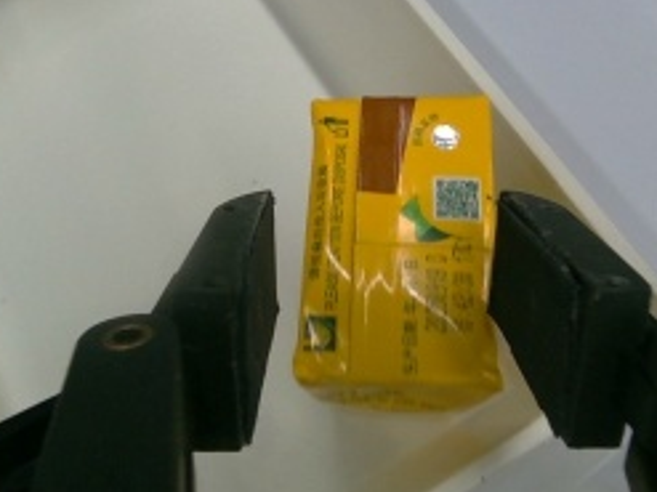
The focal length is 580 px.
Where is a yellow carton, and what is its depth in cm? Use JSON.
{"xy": [394, 352], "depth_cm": 10.8}
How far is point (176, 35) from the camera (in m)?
0.269
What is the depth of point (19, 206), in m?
0.243
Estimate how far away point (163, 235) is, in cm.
23.4
